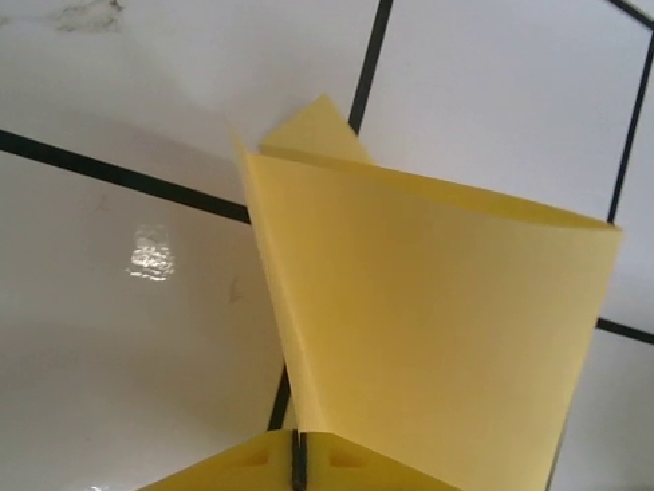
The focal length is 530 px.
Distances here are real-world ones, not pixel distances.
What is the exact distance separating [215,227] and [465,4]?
9.4 cm

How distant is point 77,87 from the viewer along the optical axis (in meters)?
0.107

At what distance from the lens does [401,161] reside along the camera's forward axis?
143 millimetres

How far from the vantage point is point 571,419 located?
0.177 meters

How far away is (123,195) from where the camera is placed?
0.112 meters

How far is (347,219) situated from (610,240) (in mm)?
99

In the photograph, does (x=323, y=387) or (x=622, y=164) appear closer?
(x=323, y=387)

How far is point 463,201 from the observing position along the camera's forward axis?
0.152 meters

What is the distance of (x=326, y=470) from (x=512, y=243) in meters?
0.108

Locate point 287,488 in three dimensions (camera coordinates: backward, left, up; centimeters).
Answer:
(-6.8, 0.5, -3.2)

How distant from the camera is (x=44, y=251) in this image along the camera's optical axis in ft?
0.345

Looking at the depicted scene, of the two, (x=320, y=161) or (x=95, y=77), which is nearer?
(x=95, y=77)

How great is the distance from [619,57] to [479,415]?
4.85 inches

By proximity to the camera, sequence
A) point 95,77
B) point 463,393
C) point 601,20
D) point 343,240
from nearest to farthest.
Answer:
point 95,77 < point 343,240 < point 463,393 < point 601,20

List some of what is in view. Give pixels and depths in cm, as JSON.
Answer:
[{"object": "paper plane", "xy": [429, 329], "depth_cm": 14.6}, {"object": "glossy worktop", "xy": [27, 342], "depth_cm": 10.4}]

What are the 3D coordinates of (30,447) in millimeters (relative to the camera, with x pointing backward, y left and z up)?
(-105, 62, -42)

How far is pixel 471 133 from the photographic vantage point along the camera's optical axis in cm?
15.3

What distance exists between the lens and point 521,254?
0.163m
